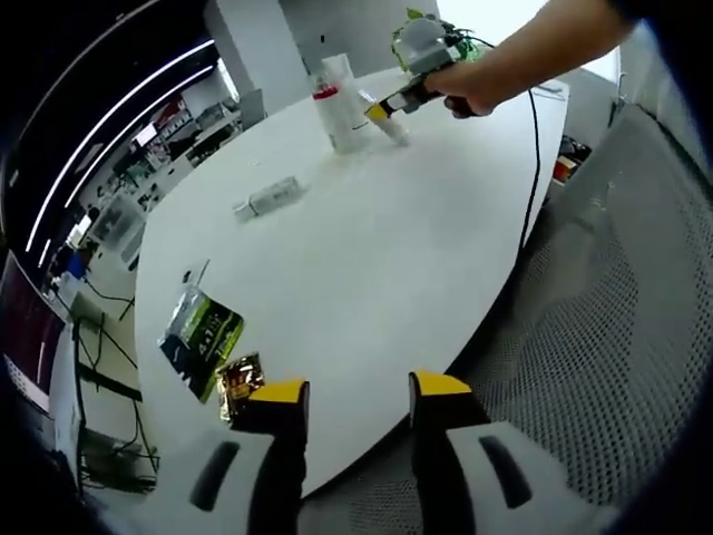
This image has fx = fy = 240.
spatial distance the green packet seen at (x=201, y=331) to the gold sachet seen at (x=238, y=379) (inches) = 3.8
the red-collared bottle seen at (x=338, y=109) depth from viewpoint (inches) = 13.1
lens-to-gold sachet seen at (x=238, y=379) distance (inches) = 7.6
the surface at (x=470, y=256) camera depth (inches) = 8.4
